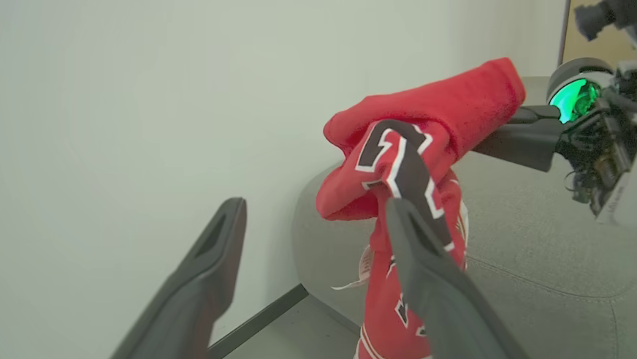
<question>Give the depth of the point at x=471, y=115 relative to the camera.</question>
<answer>about 0.200 metres</answer>
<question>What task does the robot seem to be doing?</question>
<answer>Handling or folding a piece of clothing</answer>
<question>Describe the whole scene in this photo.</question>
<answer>A robot gripper holds up a piece of red cloth with black and white markings in front of a grey, rounded piece of upholstered furniture. Another pair of dark gripper fingers is in the foreground, and a plain pale wall fills the left side.</answer>
<question>Estimate the camera's range to the jersey seen at x=419, y=123.</question>
<answer>about 0.199 metres</answer>
<question>What's the front-to-back distance from the point at x=141, y=338 to the point at x=589, y=224, relative to the camera?</question>
<answer>about 0.381 metres</answer>
<question>I want to know how far the jersey seen at x=419, y=123 is from the point at x=172, y=185.</question>
<answer>about 0.496 metres</answer>
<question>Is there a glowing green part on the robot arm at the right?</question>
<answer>Yes, part of the arm at the right glows green.</answer>
